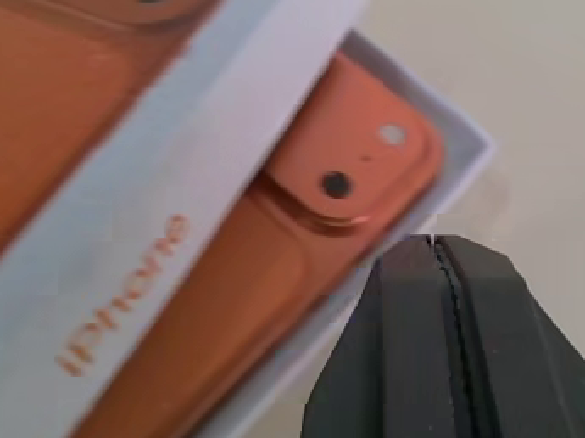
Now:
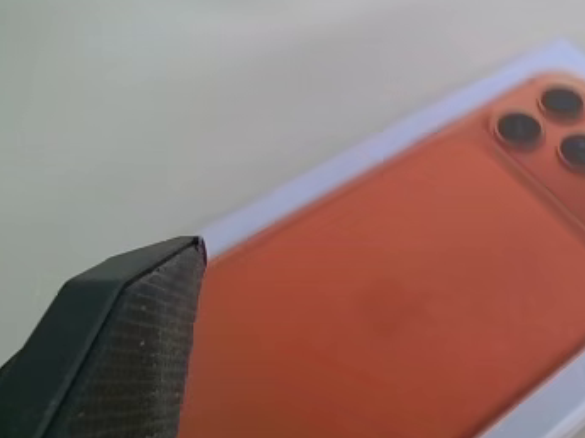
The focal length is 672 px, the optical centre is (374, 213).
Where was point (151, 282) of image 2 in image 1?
on the gripper
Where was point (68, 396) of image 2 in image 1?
on the gripper
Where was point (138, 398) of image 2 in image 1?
on the gripper
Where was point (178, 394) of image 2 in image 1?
on the gripper
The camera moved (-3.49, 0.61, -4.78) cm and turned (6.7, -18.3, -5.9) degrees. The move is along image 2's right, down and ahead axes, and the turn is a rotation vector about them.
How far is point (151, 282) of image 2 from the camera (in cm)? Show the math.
Same point in image 1: it moves with the camera, so can't triangulate
Depth ≈ 8.1 cm
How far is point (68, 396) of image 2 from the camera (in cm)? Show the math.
Same point in image 1: it moves with the camera, so can't triangulate
Depth ≈ 6.1 cm
